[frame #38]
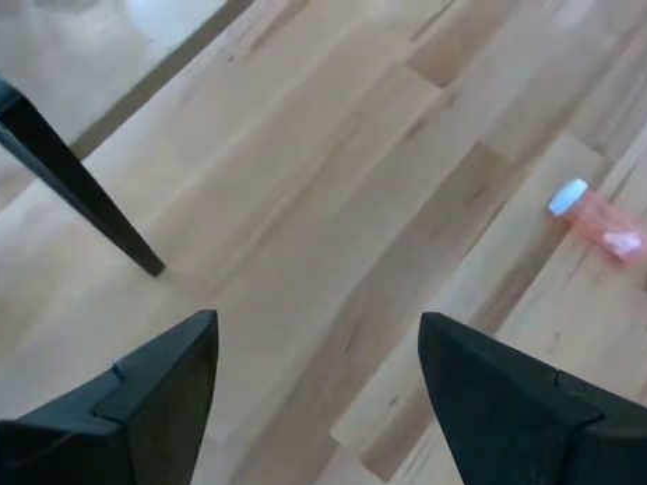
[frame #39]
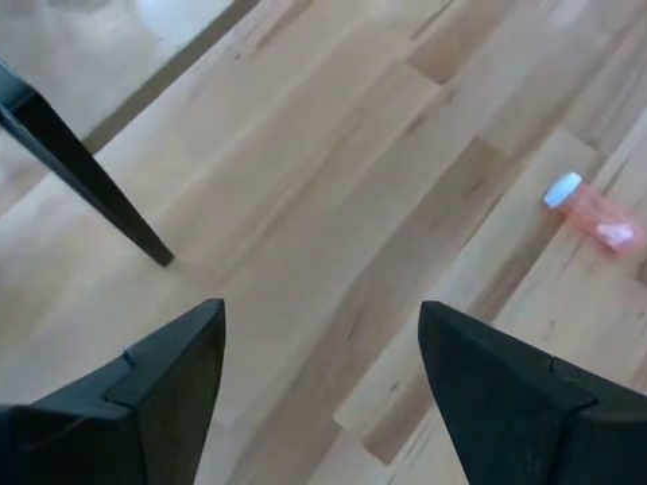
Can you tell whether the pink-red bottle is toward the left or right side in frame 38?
right
